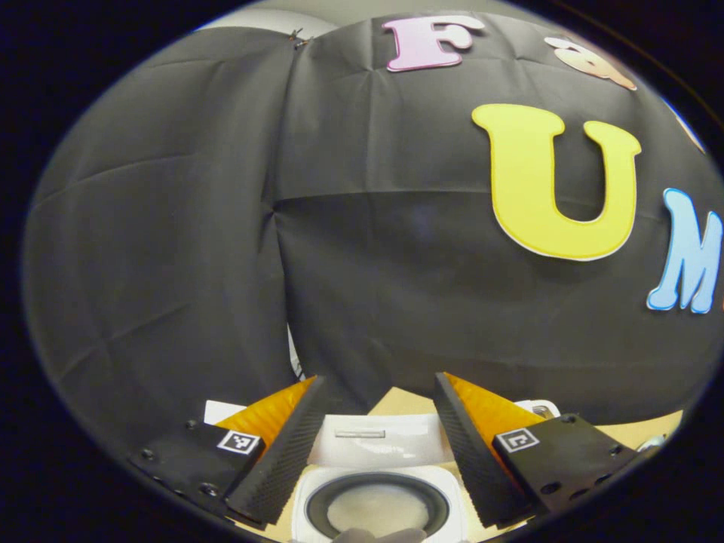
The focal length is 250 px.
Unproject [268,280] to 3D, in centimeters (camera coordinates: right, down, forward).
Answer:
(-27.3, 3.0, 66.6)

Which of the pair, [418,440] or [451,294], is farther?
[451,294]

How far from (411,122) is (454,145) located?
0.372ft

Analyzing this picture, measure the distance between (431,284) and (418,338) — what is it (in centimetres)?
16.2

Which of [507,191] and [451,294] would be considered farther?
[451,294]

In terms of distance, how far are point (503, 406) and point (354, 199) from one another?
0.525 m

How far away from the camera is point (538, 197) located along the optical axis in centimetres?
32.2

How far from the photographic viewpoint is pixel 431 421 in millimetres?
115

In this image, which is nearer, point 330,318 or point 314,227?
point 314,227

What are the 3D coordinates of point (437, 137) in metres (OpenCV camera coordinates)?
(0.144, -0.305, 0.395)

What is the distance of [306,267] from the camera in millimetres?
666

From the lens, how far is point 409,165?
0.445 metres

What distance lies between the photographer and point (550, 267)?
1.156 feet

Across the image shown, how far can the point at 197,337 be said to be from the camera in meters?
0.505

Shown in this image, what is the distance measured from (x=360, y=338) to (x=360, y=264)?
0.240m

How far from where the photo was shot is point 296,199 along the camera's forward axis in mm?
614

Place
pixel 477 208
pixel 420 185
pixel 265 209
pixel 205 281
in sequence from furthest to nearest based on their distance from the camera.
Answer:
pixel 265 209 → pixel 205 281 → pixel 420 185 → pixel 477 208

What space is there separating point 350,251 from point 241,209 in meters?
0.324

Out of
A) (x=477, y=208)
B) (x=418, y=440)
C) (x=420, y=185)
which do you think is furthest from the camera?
(x=420, y=185)

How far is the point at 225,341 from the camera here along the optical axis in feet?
1.875

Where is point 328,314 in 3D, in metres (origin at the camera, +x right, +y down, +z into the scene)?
(-0.099, 0.143, 0.685)

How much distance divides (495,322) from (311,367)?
27.08 inches

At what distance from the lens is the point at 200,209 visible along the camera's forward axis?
1.566 feet
